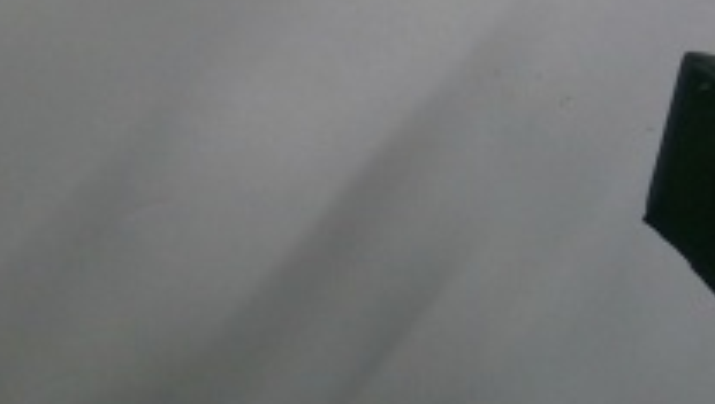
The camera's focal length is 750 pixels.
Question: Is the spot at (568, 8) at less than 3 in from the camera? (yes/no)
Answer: No

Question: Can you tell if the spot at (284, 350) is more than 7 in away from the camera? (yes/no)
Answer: No

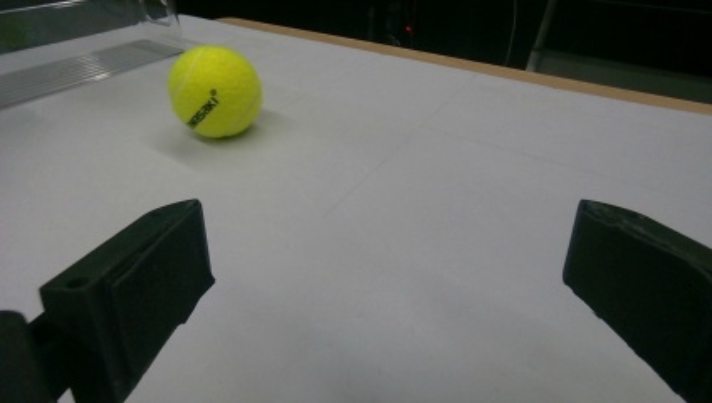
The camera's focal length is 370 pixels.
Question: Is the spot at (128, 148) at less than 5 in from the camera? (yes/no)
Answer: No

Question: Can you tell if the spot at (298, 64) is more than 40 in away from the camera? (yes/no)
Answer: No

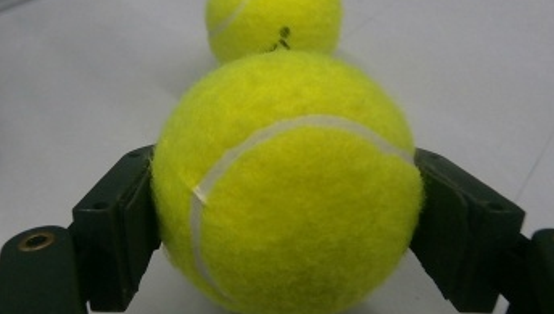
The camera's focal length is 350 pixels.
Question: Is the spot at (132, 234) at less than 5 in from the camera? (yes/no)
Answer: Yes

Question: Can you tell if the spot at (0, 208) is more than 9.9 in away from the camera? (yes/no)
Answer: No

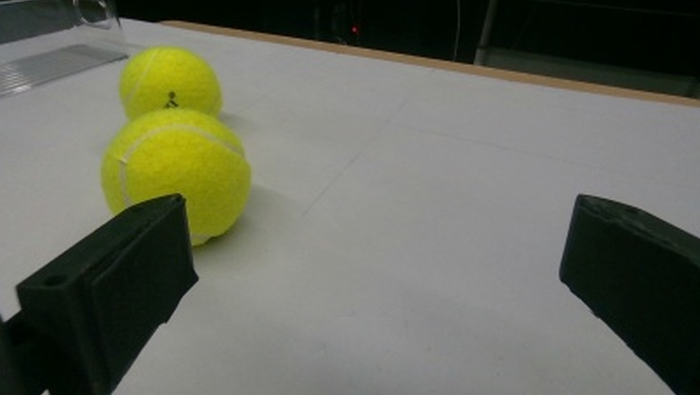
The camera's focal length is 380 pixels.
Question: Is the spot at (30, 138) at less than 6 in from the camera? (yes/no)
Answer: No

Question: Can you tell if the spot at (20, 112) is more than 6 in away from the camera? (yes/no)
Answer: Yes

